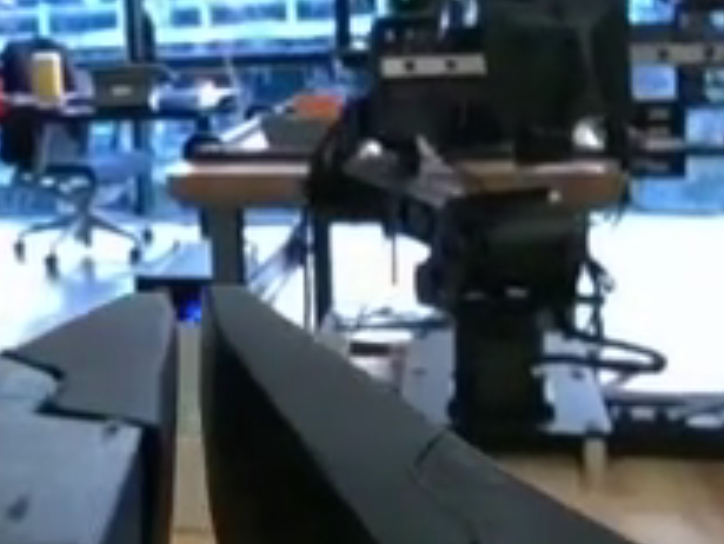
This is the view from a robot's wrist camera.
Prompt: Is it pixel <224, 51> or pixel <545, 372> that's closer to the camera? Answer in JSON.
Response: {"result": "pixel <545, 372>"}

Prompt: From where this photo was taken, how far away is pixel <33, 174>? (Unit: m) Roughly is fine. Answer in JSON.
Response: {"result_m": 4.0}

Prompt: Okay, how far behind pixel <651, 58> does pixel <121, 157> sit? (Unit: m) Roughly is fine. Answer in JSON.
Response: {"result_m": 3.4}

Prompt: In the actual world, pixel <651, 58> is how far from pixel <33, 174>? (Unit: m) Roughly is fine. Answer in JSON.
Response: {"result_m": 3.6}

